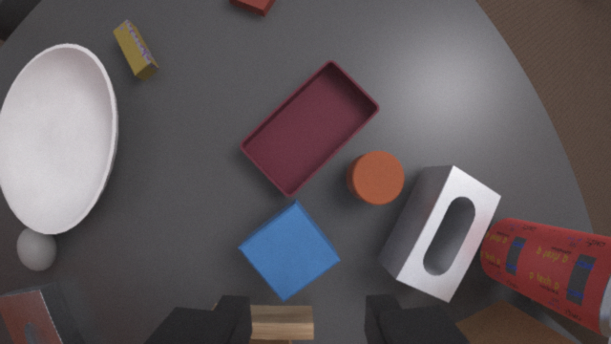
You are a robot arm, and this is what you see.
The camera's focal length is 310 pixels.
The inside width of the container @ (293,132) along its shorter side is 46 millimeters.
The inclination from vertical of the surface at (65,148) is 90°.
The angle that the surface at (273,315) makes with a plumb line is 0°.
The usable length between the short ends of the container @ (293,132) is 85 millimeters.
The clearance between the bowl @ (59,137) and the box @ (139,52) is 20 millimeters.
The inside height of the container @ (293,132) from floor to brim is 14 millimeters.
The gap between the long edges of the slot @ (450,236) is 22 millimeters.
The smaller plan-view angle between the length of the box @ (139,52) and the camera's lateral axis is 55°.
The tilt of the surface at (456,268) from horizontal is 1°.
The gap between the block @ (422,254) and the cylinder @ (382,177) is 17 millimeters.
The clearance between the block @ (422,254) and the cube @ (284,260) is 35 millimeters.
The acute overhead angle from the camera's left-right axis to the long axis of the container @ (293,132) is 44°.
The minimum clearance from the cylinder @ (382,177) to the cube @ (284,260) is 33 millimeters.
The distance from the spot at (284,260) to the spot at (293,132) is 90 millimeters.
